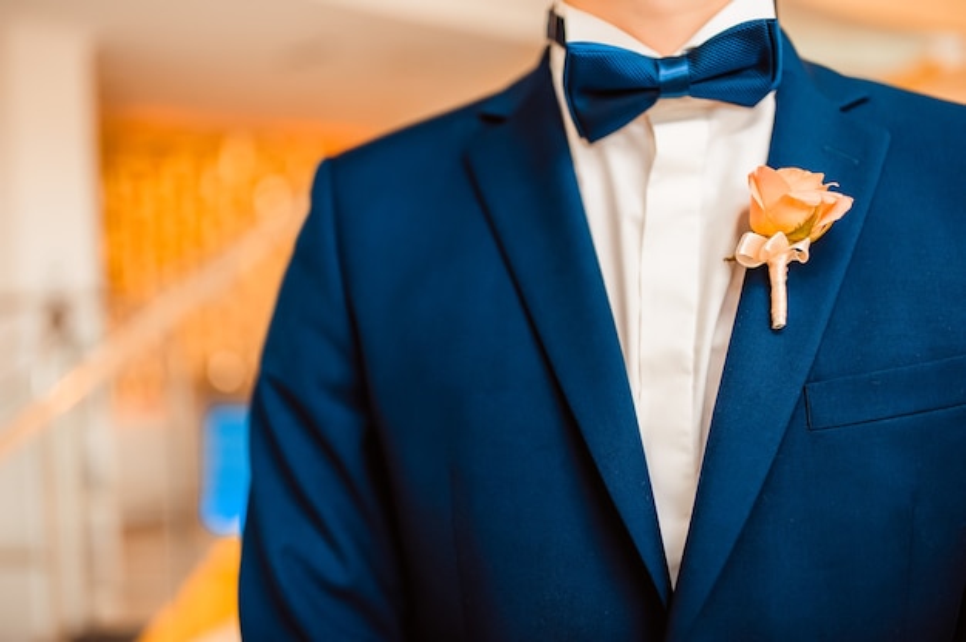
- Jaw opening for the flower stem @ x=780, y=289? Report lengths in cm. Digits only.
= 0.8
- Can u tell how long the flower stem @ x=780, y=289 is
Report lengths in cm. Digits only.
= 4.0
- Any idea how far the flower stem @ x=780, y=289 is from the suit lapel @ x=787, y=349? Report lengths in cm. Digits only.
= 3.2
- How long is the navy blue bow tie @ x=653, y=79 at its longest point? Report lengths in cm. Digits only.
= 11.8
